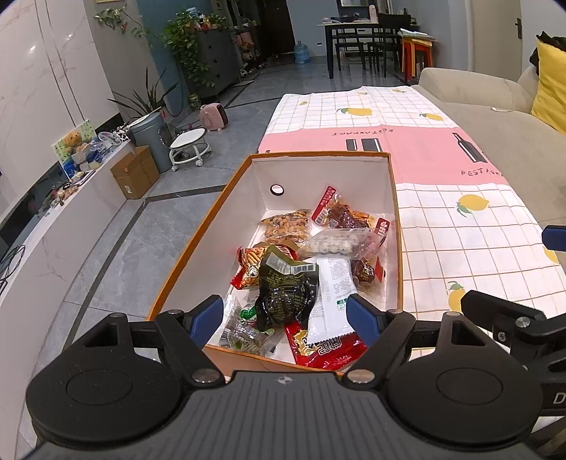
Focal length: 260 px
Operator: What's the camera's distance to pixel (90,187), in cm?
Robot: 119.1 centimetres
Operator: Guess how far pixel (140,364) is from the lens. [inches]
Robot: 2.3 inches
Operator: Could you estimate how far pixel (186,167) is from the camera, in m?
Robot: 1.612 metres
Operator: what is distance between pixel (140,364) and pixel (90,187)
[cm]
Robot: 158.7 centimetres
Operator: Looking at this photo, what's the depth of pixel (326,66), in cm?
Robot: 345.2 centimetres
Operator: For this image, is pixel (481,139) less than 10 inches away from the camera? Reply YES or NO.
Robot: NO
